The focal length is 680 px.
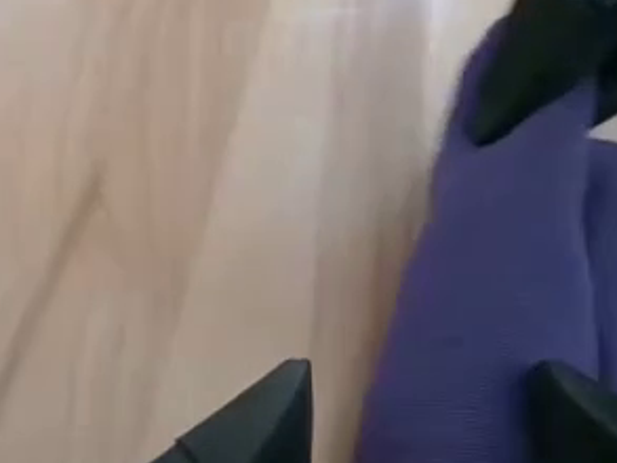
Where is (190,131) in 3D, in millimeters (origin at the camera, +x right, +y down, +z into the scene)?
(-27, -23, 163)

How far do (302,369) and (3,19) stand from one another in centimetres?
12.3

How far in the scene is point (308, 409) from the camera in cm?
9.3

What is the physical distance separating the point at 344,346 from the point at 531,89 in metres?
0.07

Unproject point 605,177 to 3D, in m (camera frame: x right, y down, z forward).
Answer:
(0.076, -0.014, 0.170)

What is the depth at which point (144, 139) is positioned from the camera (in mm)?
159

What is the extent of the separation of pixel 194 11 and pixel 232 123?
40mm

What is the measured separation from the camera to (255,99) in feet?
0.57

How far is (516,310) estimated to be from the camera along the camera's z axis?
0.12m

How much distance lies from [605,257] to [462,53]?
3.11 inches

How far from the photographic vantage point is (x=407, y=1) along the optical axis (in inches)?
8.36

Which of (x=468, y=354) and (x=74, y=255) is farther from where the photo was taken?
(x=74, y=255)

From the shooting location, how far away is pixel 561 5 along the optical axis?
133 millimetres

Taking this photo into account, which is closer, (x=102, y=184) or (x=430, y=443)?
(x=430, y=443)

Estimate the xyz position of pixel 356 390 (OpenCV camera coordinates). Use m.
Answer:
(0.010, 0.031, 0.132)

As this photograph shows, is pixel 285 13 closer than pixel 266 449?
No

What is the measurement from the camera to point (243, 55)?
18.2 centimetres

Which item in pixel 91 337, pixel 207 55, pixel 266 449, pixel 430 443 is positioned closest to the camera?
pixel 266 449

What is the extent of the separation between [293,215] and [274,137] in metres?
0.02

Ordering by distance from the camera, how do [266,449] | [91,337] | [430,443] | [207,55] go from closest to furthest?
[266,449]
[430,443]
[91,337]
[207,55]

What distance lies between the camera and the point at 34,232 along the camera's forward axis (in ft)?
0.46

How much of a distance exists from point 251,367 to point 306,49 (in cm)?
9.5

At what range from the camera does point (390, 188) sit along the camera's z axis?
0.542 ft
